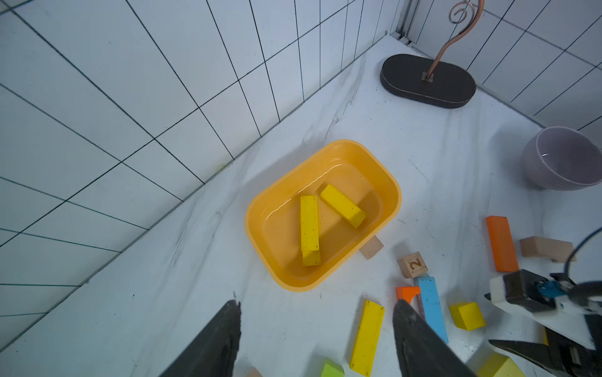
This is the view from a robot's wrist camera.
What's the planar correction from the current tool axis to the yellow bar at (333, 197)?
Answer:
Right: 4.3cm, down: 10.1cm
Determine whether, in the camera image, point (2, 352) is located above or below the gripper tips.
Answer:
Below
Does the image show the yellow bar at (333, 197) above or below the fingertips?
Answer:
Above
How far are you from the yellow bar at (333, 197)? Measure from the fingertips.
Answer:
Around 30.2cm
